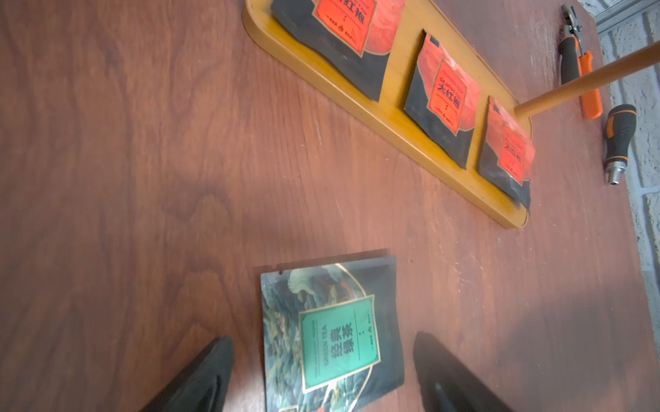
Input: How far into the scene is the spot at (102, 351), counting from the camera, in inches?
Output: 3.6 in.
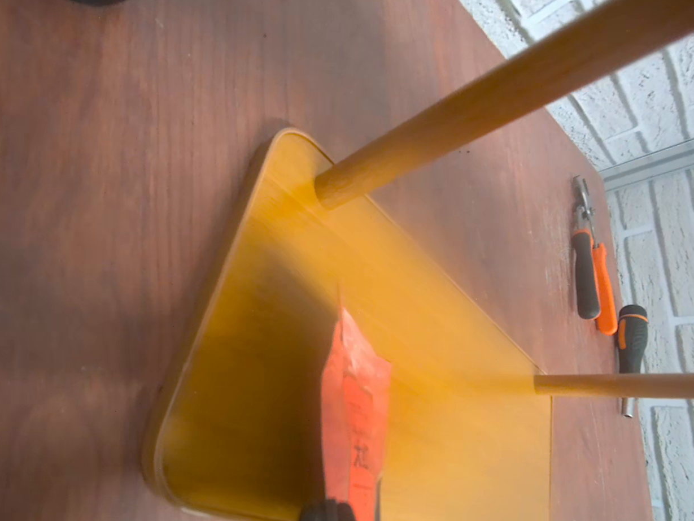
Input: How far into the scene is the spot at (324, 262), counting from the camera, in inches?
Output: 6.2 in.
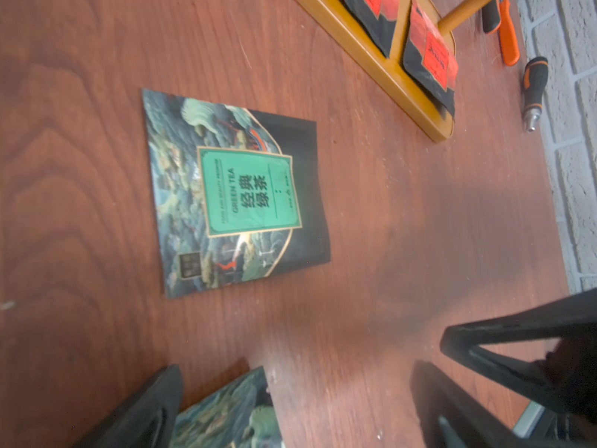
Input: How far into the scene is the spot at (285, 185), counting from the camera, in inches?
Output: 5.4 in.
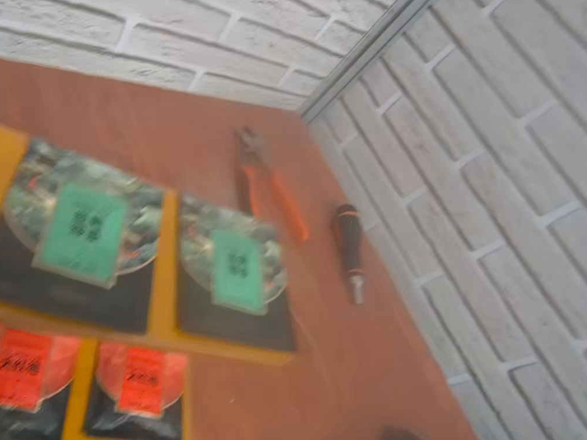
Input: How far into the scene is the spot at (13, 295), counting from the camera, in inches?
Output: 5.8 in.
